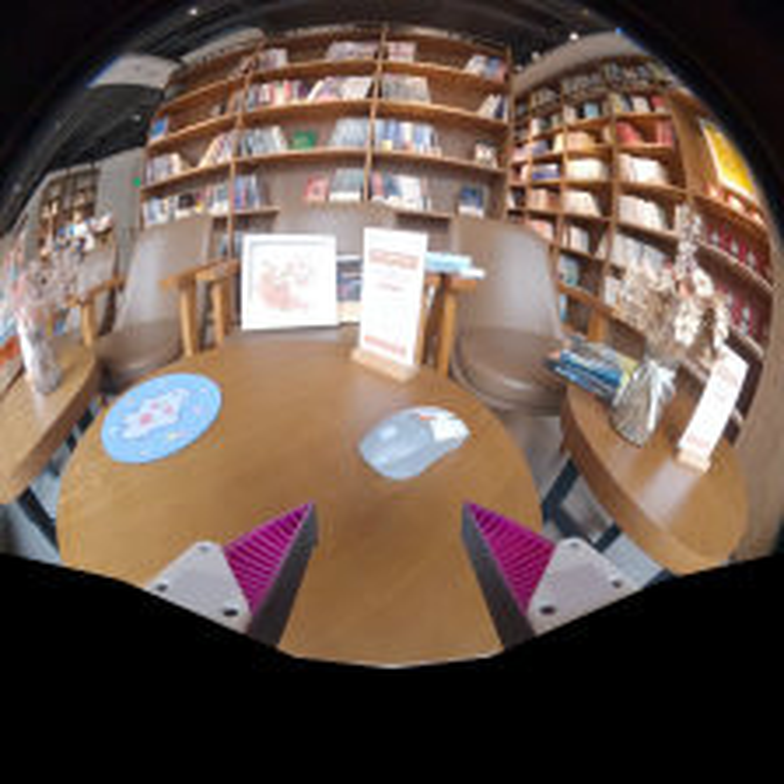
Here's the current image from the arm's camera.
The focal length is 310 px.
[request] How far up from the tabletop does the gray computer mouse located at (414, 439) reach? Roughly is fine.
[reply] 4 cm
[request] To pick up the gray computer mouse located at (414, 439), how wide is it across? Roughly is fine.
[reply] 6 cm
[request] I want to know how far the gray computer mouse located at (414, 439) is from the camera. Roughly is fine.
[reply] 30 cm
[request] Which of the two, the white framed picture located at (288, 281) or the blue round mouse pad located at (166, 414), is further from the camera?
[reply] the white framed picture
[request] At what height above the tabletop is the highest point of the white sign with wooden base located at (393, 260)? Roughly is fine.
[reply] 20 cm
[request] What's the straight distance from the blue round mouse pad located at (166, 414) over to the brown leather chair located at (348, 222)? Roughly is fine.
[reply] 88 cm
